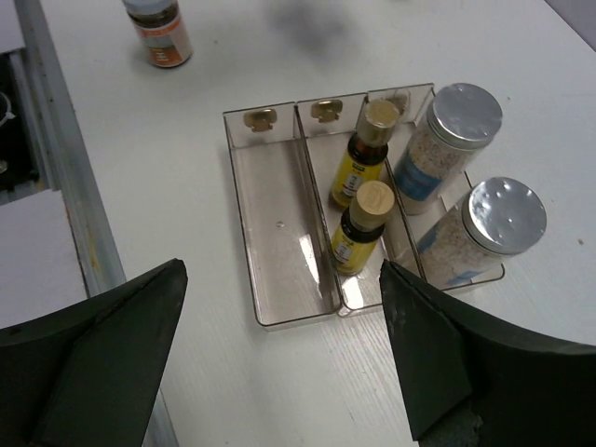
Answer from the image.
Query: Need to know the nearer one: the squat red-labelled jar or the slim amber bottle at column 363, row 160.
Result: the slim amber bottle
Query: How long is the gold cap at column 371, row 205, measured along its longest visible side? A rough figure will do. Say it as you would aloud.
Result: thirty-six millimetres
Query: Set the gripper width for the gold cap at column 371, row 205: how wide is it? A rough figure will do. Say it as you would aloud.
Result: twenty-five millimetres
